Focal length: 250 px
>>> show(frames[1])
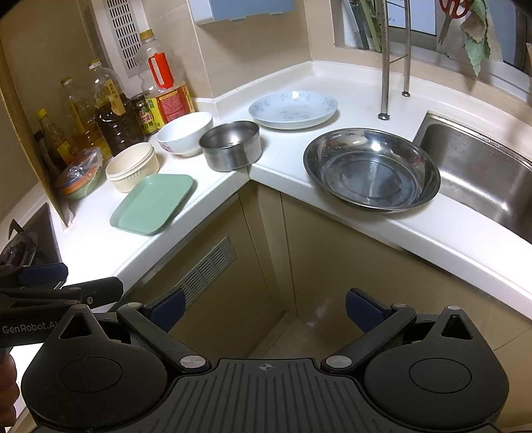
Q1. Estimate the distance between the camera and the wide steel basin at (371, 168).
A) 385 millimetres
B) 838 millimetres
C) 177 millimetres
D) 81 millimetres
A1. A)

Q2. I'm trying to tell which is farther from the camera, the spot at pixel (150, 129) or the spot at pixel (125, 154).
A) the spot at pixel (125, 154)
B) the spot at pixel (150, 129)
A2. B)

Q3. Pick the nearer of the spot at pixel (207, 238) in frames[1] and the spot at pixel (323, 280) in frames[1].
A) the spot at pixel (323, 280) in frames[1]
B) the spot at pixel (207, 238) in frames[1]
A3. B)

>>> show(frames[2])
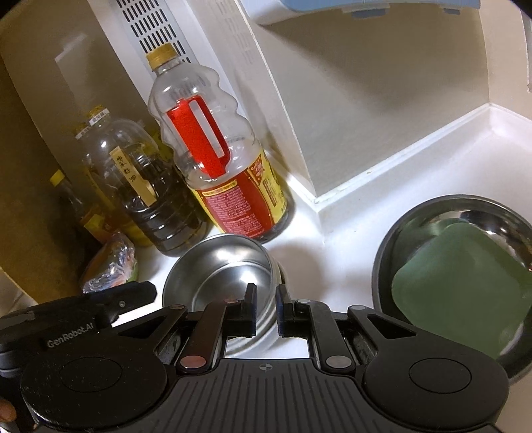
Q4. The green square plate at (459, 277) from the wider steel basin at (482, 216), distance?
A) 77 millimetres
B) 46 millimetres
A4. A)

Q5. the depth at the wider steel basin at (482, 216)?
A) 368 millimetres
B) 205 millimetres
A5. B)

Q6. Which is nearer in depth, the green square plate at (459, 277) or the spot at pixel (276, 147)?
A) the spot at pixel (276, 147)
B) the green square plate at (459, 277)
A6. B)

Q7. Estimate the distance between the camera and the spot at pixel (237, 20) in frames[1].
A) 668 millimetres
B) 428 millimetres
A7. B)

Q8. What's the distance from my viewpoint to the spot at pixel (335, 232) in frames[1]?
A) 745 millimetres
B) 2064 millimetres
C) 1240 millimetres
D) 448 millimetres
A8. D)

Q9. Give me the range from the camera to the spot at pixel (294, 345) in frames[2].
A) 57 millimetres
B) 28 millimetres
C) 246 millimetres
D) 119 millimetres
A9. C)

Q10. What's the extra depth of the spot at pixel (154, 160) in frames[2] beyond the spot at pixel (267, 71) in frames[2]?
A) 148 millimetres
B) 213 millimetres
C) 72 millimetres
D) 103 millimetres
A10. A)

